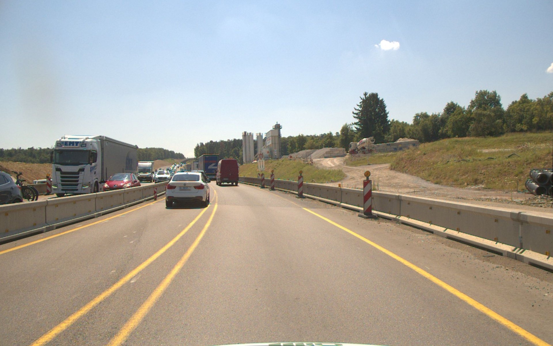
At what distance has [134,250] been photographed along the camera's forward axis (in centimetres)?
933

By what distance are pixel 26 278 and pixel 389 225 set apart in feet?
29.8

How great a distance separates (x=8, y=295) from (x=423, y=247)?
23.6 feet

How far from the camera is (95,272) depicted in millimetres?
7275

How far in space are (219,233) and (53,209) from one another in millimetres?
5016

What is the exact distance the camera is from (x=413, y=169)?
5314 centimetres

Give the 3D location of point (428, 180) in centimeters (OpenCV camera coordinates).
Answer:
(1483, 101, 4684)

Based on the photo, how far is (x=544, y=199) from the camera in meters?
24.4

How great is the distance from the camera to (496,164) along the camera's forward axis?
41.3 metres

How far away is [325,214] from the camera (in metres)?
16.7

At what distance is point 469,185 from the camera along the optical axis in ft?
129

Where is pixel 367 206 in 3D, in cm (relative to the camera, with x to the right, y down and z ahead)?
(289, 114, 1557)

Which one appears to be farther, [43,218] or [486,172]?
[486,172]

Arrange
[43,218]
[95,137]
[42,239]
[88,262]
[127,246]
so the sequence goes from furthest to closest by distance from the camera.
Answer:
[95,137] → [43,218] → [42,239] → [127,246] → [88,262]

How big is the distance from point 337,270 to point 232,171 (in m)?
40.2

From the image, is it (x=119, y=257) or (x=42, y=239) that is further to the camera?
(x=42, y=239)

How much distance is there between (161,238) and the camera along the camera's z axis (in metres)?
11.1

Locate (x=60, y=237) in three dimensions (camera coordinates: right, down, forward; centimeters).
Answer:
(-548, 158, 1153)

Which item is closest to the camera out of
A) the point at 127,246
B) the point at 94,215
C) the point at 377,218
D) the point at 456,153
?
the point at 127,246

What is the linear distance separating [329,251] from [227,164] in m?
38.5

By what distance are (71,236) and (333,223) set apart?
7072mm

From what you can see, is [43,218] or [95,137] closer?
[43,218]

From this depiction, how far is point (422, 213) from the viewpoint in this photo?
483 inches
